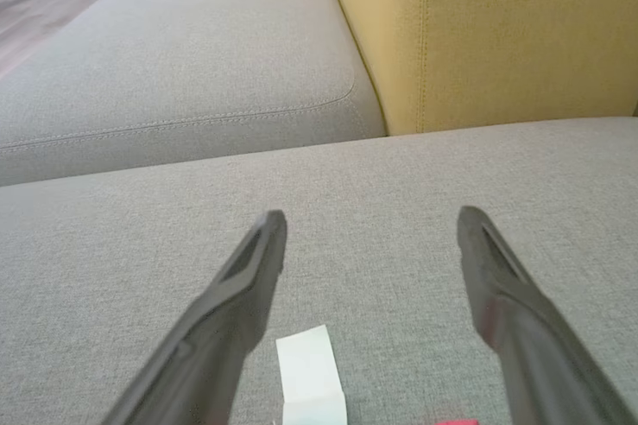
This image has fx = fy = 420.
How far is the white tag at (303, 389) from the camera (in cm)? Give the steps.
Real size ≈ 2.6 cm
Endpoints: (282, 391), (342, 388)
Size in the image = sqrt((342 - 282)^2 + (391 - 388)^2) = 60 px
Depth = focal length * real size / size in the image = 420 * 2.6 / 60 = 18.2 cm
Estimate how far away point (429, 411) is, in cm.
17.9
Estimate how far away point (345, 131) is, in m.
0.544
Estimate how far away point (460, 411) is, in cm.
17.9
